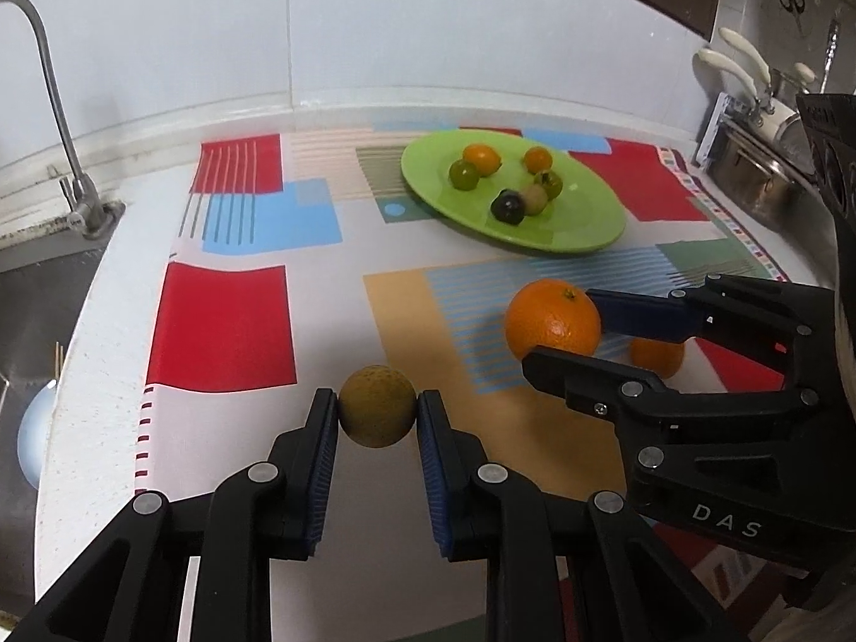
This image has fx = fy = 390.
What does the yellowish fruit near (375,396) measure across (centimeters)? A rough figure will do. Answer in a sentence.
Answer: The span of the yellowish fruit near (375,396) from edge to edge is 2 centimeters.
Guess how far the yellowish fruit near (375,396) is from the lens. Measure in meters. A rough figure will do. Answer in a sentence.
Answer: The camera sees the yellowish fruit near (375,396) at a depth of 0.11 meters.
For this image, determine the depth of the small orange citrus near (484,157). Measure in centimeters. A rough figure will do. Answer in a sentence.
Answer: Along the camera's viewing axis, the small orange citrus near (484,157) is 33 centimeters out.
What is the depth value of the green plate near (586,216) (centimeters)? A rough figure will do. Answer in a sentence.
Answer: From where the picture was taken, the green plate near (586,216) is about 31 centimeters away.
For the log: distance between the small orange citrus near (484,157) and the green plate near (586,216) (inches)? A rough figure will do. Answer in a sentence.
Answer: The distance from the small orange citrus near (484,157) to the green plate near (586,216) is 4 inches.
